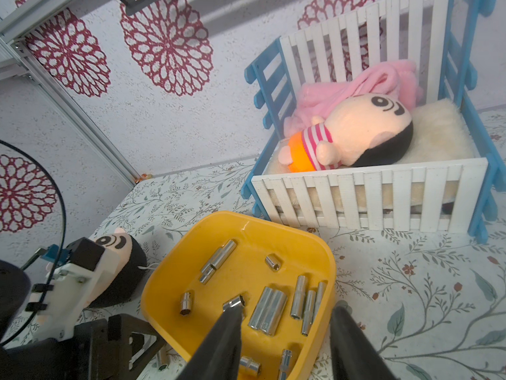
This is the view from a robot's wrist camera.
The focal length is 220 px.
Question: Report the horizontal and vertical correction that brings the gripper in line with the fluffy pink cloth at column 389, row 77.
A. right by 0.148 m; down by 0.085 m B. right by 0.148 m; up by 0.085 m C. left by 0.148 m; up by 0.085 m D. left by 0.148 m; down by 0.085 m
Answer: B

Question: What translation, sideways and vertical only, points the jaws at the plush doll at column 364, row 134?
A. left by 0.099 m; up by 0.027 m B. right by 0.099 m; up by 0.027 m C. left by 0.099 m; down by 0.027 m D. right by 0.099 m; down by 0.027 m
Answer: B

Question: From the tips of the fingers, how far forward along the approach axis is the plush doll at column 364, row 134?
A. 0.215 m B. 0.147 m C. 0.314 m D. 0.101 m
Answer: A

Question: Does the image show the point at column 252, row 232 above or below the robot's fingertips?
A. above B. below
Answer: A

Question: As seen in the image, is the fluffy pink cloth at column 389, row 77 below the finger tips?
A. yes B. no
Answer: B

